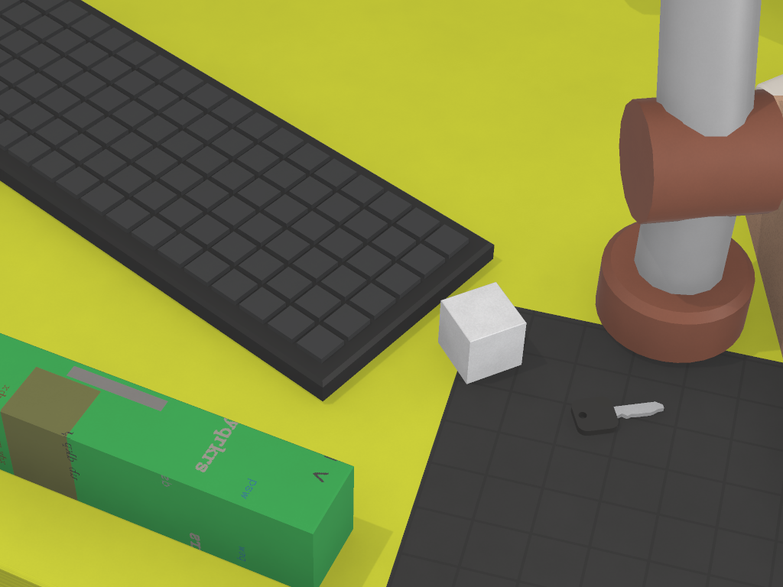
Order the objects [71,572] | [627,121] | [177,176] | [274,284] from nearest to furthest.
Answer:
[71,572] → [627,121] → [274,284] → [177,176]

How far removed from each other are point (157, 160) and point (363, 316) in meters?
0.157

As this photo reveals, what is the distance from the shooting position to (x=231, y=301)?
0.816 meters

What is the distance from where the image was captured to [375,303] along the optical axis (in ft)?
2.674

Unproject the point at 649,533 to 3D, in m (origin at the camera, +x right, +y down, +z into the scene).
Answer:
(0.115, 0.107, 0.742)

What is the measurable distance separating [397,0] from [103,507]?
0.412m

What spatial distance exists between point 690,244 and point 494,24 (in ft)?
0.915

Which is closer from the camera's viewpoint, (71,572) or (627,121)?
(71,572)

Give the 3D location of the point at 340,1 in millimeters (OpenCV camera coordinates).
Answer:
(-31, -177, 1017)

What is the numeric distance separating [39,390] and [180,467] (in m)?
0.078

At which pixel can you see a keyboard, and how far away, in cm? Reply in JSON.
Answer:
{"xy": [218, 196], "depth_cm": 86.6}

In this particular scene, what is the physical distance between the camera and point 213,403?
79.0cm

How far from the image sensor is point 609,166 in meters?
0.916

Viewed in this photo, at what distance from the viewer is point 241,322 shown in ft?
2.650

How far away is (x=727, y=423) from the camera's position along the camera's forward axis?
2.587ft

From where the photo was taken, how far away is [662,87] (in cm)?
74.3

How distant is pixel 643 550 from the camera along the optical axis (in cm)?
73.6

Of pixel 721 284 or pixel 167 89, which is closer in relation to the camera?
pixel 721 284
